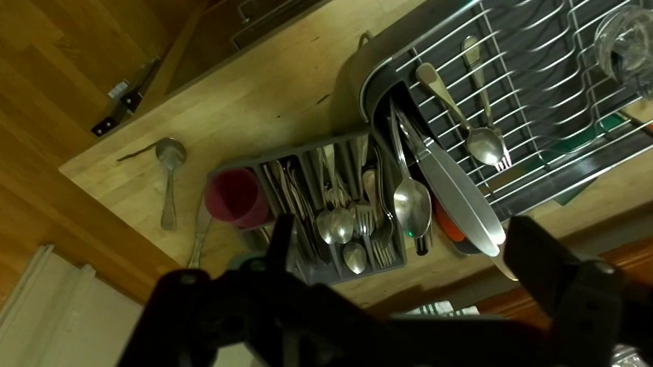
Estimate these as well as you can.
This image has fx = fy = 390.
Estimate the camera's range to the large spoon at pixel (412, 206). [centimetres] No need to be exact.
42 cm.
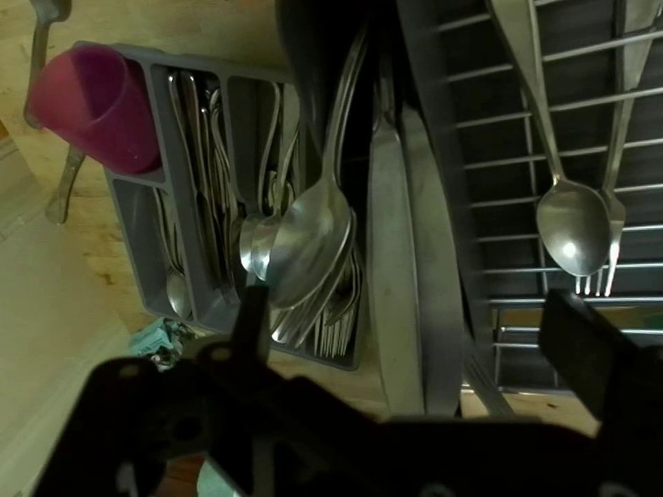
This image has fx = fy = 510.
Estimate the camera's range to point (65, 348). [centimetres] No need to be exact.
193 cm.
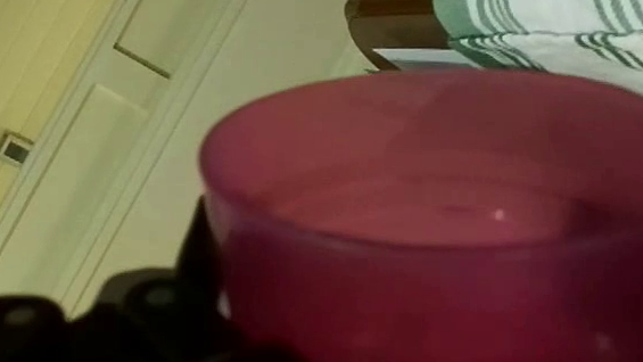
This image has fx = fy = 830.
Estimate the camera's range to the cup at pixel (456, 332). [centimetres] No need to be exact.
12 cm.
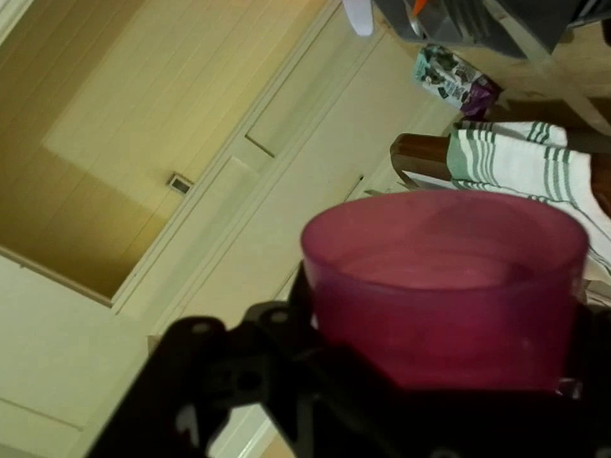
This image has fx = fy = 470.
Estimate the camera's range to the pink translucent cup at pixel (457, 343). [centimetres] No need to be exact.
11 cm.
